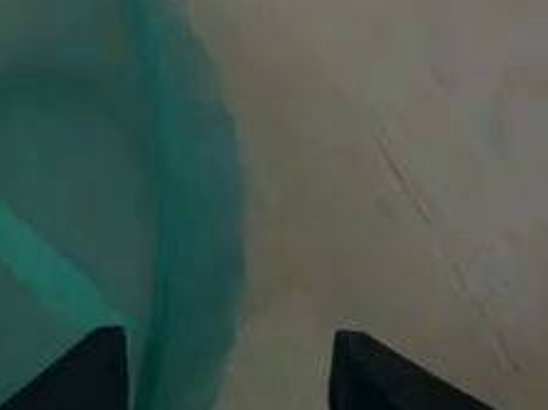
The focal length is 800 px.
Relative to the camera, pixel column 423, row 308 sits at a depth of 155 mm.
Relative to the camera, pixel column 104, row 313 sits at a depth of 178 mm.
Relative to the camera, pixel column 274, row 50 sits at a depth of 172 mm.
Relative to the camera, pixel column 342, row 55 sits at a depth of 166 mm.
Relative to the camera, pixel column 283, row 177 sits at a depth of 169 mm.
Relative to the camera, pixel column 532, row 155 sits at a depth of 150 mm.
